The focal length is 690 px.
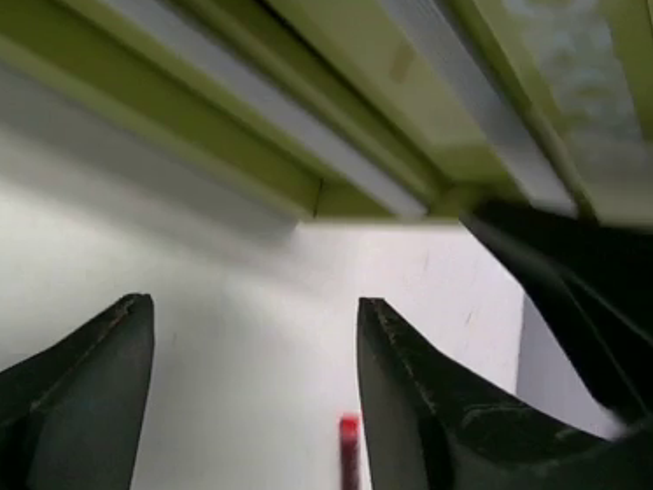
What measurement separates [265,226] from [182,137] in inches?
3.39

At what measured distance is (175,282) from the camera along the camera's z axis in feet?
0.907

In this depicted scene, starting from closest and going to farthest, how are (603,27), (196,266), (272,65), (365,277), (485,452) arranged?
1. (485,452)
2. (603,27)
3. (272,65)
4. (196,266)
5. (365,277)

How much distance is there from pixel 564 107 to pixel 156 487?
205 mm

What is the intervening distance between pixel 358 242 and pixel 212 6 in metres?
0.251

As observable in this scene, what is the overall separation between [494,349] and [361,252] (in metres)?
0.285

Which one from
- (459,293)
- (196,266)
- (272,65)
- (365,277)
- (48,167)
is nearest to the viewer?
(272,65)

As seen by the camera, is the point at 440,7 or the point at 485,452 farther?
the point at 440,7

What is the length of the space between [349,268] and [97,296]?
18.7cm

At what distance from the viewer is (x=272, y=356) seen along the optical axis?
1.105 feet

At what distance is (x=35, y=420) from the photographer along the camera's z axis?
79mm

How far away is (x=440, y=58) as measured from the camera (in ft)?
0.548

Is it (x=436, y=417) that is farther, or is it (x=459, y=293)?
(x=459, y=293)

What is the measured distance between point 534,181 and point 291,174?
11.5 cm

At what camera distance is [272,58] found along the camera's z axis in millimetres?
194

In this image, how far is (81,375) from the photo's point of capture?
0.095 metres

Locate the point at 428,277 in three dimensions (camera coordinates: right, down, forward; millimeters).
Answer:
(73, 23, 504)

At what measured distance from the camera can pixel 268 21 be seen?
18.7cm

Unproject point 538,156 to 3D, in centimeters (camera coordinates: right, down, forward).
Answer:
(6.5, -2.7, 21.6)

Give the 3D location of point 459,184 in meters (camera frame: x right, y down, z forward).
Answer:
(0.056, -0.026, 0.298)

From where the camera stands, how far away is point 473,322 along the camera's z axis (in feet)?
1.944

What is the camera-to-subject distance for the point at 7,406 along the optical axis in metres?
0.083

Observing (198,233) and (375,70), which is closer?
(375,70)
